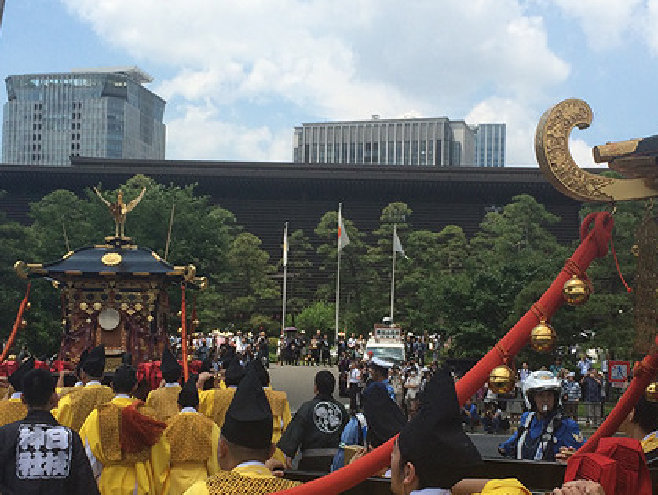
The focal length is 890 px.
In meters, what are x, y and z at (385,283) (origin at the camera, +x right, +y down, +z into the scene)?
(2.66, 1.72, 42.19)

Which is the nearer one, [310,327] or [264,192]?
[310,327]

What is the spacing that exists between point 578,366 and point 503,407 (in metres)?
2.54

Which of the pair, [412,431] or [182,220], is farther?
[182,220]

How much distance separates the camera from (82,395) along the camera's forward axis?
7.66 metres

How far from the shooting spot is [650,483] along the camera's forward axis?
450 centimetres

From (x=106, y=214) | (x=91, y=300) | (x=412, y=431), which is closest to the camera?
(x=412, y=431)

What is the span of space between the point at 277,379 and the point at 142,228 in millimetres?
9525

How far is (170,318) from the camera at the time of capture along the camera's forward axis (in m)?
14.3

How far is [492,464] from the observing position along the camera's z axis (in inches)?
133

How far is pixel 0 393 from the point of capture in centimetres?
846

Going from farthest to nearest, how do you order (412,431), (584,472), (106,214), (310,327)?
(310,327) → (106,214) → (584,472) → (412,431)

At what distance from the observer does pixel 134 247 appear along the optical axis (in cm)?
1359

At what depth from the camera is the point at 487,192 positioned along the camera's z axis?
159ft

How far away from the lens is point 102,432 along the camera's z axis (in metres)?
7.09

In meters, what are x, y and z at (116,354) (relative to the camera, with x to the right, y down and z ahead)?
(-3.01, 1.52, 12.59)

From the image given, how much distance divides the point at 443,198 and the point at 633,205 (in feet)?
85.4

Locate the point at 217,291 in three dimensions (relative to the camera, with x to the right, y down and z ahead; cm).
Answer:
(-499, 198, 3995)

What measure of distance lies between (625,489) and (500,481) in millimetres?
1070

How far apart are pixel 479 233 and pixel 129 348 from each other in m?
31.4

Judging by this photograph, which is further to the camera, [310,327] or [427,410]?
[310,327]

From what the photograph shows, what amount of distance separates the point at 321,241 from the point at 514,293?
86.9ft

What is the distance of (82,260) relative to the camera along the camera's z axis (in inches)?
504
